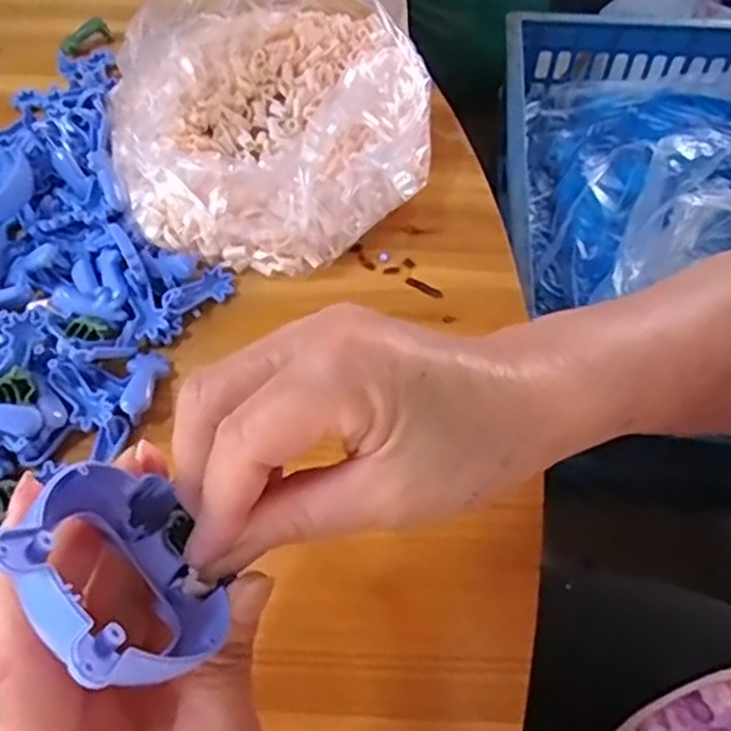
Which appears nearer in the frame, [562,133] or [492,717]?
[492,717]

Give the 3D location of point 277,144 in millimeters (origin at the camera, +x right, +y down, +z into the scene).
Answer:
(-55, -139, 434)

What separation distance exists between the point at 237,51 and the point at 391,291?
20.9cm

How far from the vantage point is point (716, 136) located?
1.022 metres

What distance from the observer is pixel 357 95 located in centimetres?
39.3

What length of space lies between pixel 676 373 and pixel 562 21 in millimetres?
1048

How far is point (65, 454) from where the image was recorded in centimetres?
34.1

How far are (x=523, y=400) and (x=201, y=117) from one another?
329 millimetres

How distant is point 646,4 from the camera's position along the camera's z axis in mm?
1519

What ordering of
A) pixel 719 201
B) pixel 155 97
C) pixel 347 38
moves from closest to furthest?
pixel 155 97
pixel 347 38
pixel 719 201

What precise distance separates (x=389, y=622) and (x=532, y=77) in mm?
1092

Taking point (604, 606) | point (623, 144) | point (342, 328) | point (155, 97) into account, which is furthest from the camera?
point (623, 144)

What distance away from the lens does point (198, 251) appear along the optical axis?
0.386 m

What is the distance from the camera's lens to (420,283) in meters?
0.391

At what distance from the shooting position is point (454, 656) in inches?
11.79

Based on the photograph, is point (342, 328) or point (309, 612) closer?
point (342, 328)

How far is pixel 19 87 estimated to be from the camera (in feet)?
1.565

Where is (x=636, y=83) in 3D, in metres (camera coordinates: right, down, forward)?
(0.446, -0.466, 1.150)

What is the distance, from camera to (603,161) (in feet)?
3.409

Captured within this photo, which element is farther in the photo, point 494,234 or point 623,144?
point 623,144

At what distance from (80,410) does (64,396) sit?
0.012 metres

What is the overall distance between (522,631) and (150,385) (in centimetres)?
19.9

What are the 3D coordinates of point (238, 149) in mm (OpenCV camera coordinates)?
(-81, -138, 440)
